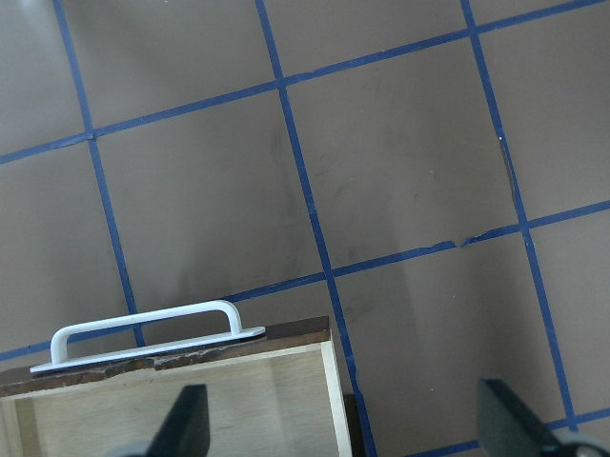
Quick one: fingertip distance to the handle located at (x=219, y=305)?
0.238 meters.
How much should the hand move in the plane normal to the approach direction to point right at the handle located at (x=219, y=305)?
0.088 meters left, 0.028 meters down.
